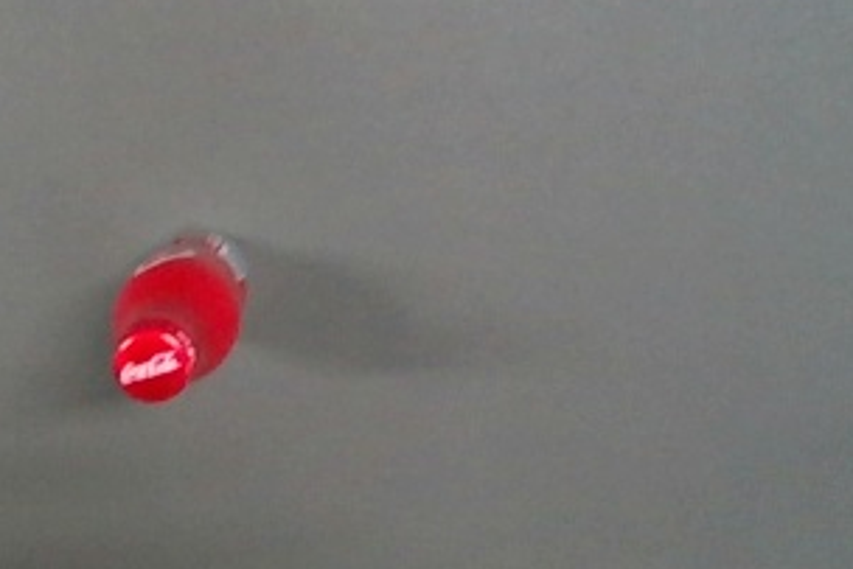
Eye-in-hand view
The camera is five hundred forty-one millimetres above the table.
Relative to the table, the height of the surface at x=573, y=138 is zero millimetres.
